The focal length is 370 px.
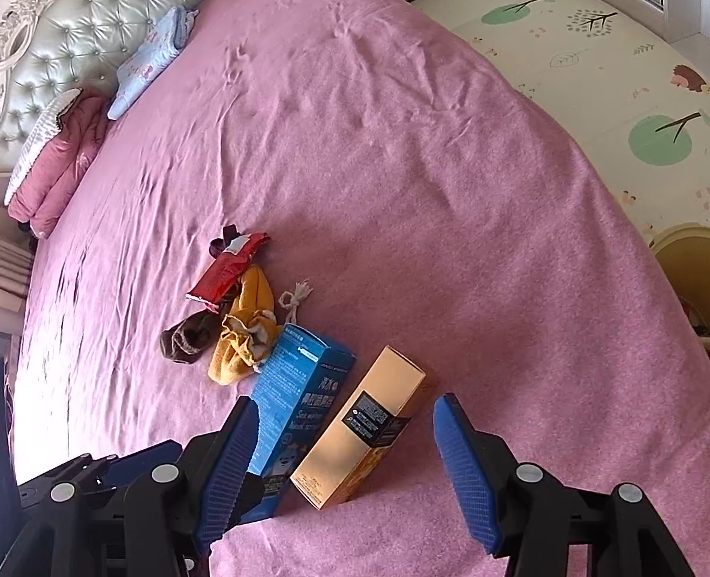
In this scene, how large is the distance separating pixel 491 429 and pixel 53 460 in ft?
3.322

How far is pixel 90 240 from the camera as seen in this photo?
0.821m

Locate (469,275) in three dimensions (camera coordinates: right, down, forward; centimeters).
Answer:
(8.8, -1.0, 27.3)

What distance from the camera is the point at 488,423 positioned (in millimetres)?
229

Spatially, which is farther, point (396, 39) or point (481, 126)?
point (396, 39)

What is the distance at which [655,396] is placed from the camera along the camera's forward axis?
0.173 meters

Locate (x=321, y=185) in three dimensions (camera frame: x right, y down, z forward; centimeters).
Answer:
(-3.5, -11.2, 38.6)

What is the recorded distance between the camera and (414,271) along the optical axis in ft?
0.978

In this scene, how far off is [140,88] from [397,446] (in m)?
1.509

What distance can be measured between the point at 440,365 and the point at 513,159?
0.189 meters

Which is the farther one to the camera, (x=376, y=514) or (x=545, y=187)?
(x=545, y=187)

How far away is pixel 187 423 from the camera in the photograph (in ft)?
1.244

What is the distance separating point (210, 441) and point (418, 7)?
5.752 feet

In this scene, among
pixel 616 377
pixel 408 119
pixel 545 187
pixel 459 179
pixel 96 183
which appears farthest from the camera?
pixel 96 183

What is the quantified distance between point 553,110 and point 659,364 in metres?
0.902

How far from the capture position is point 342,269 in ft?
1.102

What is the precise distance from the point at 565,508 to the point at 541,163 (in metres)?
0.287

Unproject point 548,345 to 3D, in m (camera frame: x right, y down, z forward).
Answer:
(0.133, 0.038, 0.226)

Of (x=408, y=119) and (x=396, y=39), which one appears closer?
(x=408, y=119)

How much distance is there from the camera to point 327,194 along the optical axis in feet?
1.239

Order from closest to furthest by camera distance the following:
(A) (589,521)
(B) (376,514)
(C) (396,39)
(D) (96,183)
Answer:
1. (A) (589,521)
2. (B) (376,514)
3. (C) (396,39)
4. (D) (96,183)

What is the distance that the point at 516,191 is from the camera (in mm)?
277

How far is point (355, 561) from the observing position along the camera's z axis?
0.232 m
